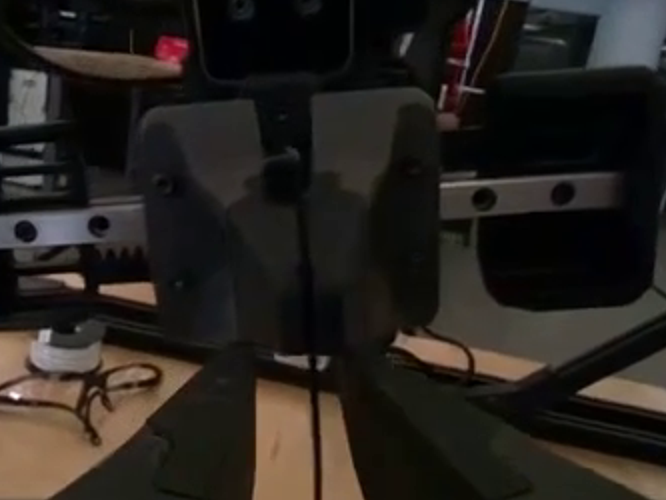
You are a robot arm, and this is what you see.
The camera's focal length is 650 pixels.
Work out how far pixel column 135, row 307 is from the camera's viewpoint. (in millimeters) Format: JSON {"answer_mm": 655}
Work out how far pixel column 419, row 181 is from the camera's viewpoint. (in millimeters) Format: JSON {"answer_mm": 158}
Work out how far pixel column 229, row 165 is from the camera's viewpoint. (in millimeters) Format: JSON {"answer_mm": 149}
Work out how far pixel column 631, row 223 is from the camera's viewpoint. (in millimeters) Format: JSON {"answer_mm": 184}
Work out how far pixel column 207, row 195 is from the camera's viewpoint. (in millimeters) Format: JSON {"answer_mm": 149}
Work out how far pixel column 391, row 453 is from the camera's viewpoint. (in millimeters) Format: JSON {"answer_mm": 82}
